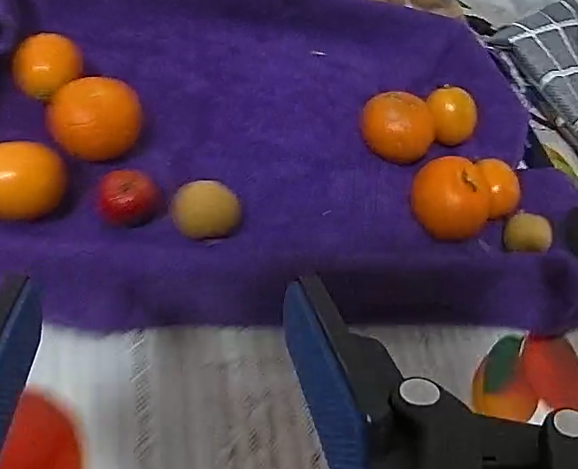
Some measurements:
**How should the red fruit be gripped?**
Gently, around its sides, without squeezing.

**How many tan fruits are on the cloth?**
There are two tan fruits on the cloth.

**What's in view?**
Several round fruits, mostly orange, rest on a purple cloth. Below it is a pale surface with some blurry red shapes, and dark gripper parts reach in from the bottom. A grey checked fabric shows at the upper right.

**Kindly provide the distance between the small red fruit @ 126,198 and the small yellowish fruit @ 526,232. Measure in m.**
My estimate is 0.203 m.

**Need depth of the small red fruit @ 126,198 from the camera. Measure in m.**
Looks like 0.208 m.

